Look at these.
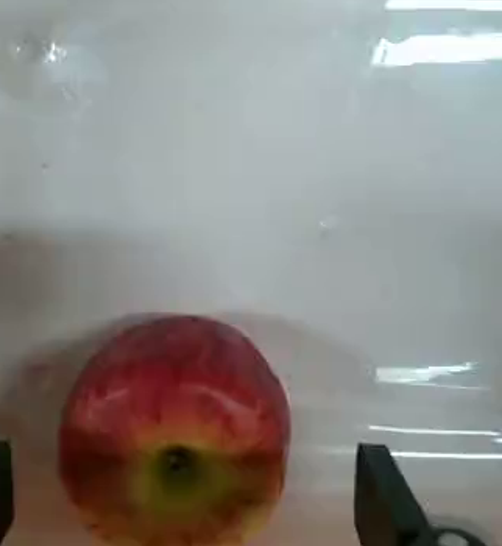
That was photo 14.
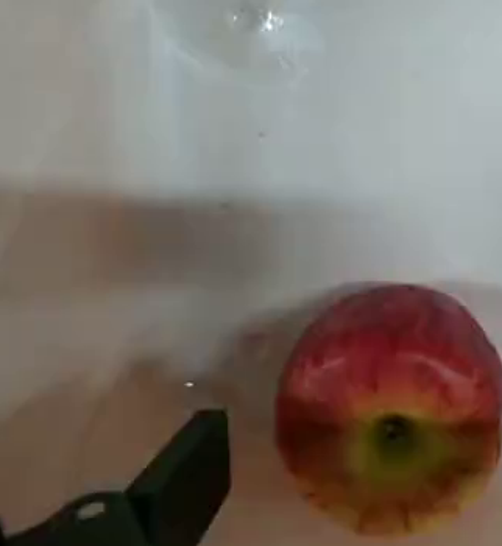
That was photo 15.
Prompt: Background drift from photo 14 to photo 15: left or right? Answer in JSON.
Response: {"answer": "right"}

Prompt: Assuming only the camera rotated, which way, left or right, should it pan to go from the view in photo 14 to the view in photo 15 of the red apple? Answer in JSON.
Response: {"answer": "left"}

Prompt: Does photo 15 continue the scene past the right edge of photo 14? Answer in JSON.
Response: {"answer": "no"}

